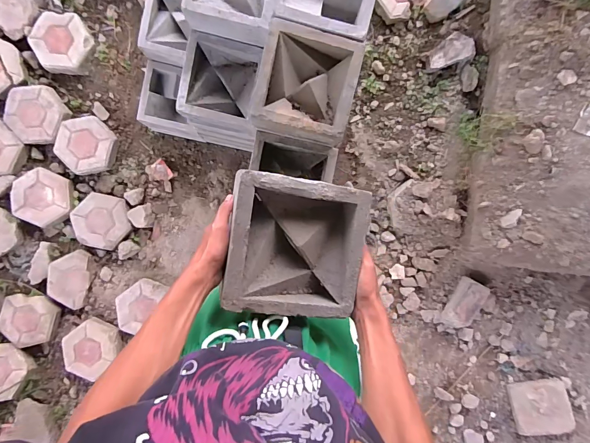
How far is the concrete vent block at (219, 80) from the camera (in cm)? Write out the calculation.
Endpoints: (229, 38), (210, 142)
Actual size ≈ 27.4 cm
Apparent size = √((229 − 210)² + (142 − 38)²) = 106 px
Focal length ≈ 350 px
Distance = focal length × actual size / apparent size = 350 × 27.4 / 106 = 90.5 cm
